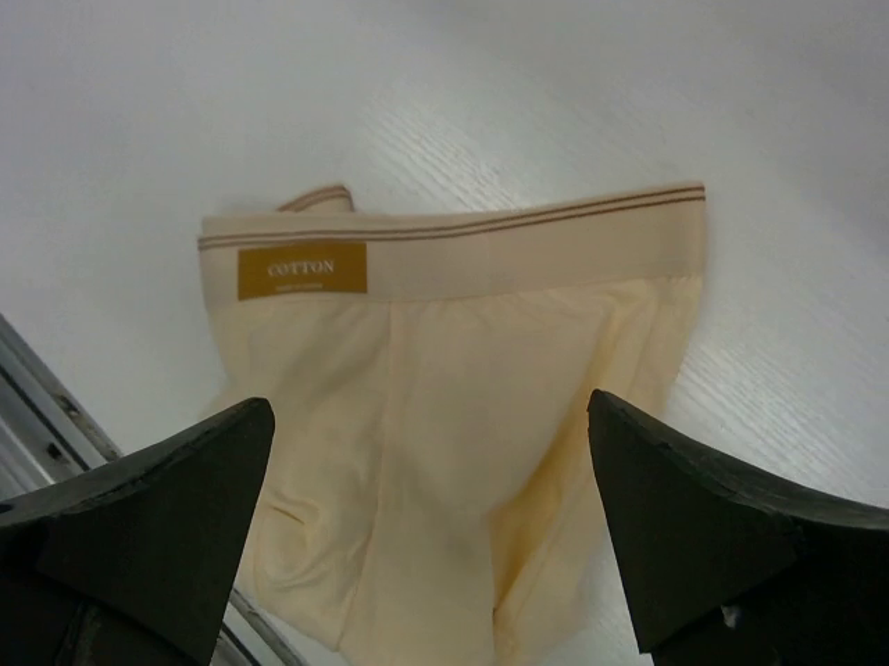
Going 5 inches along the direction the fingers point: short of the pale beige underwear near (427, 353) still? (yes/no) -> no
